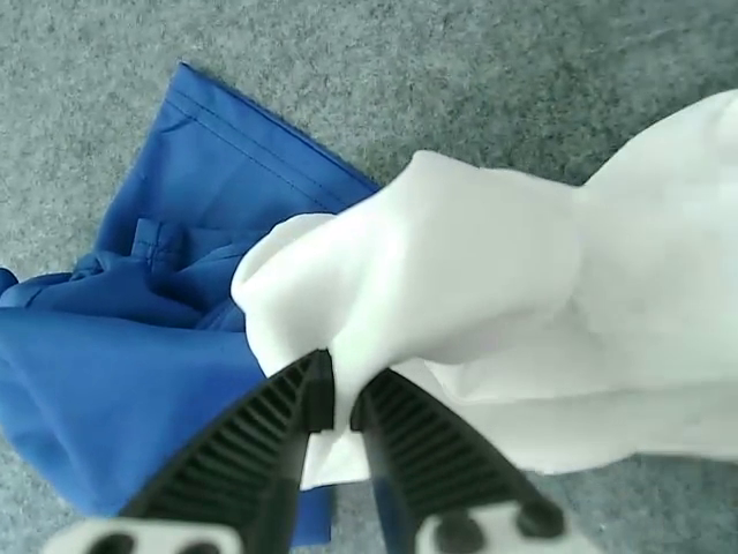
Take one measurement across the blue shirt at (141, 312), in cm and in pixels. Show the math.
Physical span: about 15.2 cm
Edge pixels: (19, 453), (299, 132)
Span in pixels = sqrt((299 - 19)^2 + (453 - 132)^2) = 426 px
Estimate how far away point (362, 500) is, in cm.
21.4
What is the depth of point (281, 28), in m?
0.223
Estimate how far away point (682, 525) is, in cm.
18.3
